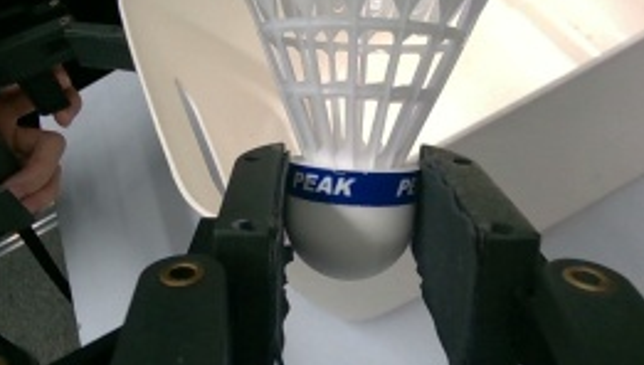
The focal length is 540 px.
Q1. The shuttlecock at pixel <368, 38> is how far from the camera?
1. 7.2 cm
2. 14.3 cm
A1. 1

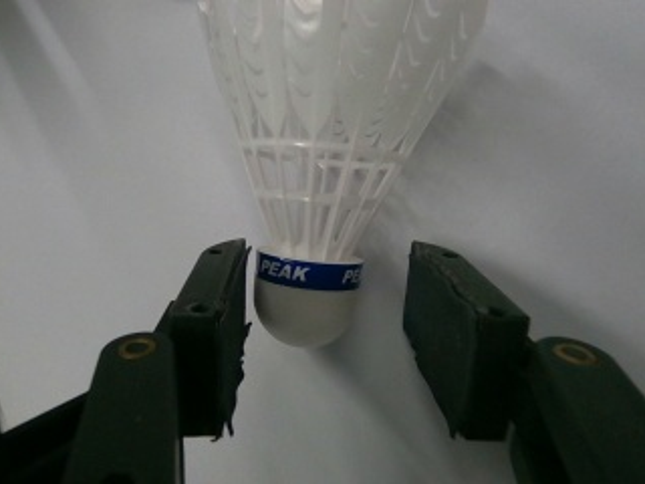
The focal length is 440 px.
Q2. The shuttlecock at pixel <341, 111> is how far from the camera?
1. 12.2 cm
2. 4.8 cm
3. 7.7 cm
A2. 3

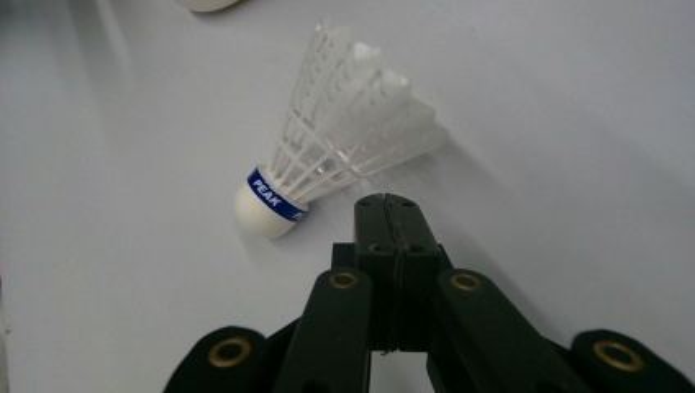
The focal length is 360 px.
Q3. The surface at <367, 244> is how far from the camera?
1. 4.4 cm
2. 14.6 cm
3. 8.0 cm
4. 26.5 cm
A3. 3

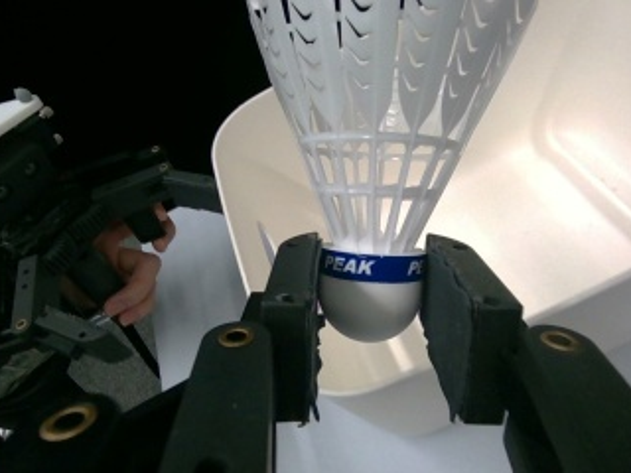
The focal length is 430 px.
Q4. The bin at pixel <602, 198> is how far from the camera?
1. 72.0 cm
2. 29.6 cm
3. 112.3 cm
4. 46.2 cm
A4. 2

